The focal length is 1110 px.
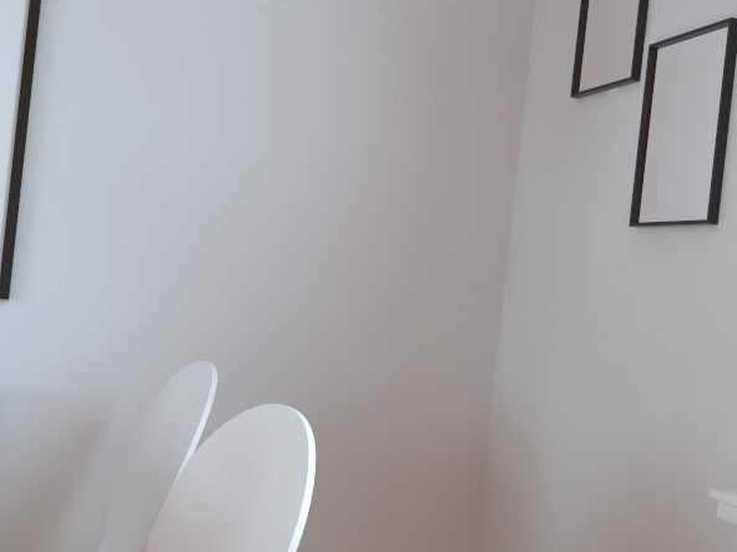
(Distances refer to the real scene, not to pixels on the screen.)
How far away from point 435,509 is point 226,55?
1.08m

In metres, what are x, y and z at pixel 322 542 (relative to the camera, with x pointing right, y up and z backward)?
(-0.10, -0.58, -2.38)

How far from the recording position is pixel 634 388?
6.23ft

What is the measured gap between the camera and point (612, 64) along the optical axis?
2.08 m

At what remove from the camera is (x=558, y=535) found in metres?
2.11

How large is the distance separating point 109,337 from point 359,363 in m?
0.53

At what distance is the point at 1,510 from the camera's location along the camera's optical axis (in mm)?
2192

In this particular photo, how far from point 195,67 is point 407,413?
864 millimetres

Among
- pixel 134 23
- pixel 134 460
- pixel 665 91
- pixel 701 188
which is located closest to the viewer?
pixel 701 188

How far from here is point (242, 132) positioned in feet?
7.57

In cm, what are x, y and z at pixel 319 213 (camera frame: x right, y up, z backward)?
(-10, 13, -236)

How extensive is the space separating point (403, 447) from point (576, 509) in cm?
49

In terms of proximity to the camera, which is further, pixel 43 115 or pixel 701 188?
pixel 43 115

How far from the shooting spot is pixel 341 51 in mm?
2363

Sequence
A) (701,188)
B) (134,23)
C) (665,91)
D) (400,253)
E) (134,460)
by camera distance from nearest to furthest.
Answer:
(701,188), (665,91), (134,460), (134,23), (400,253)

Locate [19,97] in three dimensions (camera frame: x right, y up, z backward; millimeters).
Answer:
(-680, 347, -2167)

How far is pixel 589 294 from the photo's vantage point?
2.09m

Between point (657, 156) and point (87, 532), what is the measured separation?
52.5 inches

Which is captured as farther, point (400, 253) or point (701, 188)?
point (400, 253)

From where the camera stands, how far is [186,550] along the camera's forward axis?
1.50 m

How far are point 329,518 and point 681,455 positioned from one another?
90 centimetres

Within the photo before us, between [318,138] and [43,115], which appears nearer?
[43,115]

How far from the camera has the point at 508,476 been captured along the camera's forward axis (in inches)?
92.6
